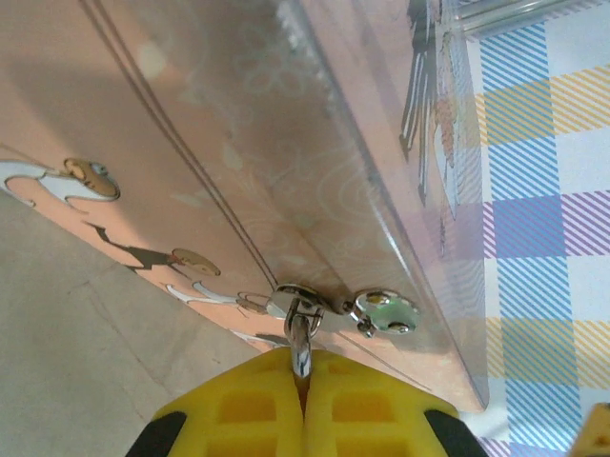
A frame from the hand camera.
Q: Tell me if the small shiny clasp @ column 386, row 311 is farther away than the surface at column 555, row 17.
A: No
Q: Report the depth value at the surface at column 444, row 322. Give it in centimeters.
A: About 9.2 centimeters
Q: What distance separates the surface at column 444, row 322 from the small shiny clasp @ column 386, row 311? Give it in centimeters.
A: About 1.8 centimeters
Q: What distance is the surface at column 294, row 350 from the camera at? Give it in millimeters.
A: About 79 millimeters
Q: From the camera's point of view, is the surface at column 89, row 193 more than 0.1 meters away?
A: No
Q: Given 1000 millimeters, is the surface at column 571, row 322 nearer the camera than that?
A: Yes
